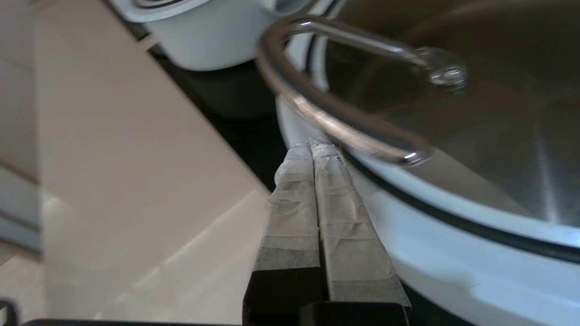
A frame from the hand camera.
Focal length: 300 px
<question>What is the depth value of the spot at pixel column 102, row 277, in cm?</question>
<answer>32.6 cm</answer>
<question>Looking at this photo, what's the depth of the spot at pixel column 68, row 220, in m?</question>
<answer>0.404 m</answer>
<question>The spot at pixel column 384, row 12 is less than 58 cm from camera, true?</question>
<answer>Yes</answer>
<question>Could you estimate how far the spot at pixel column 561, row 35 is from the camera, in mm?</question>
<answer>259 mm</answer>
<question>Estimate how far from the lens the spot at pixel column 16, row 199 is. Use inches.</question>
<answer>52.6 in</answer>
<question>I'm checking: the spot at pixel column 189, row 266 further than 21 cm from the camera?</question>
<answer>Yes</answer>
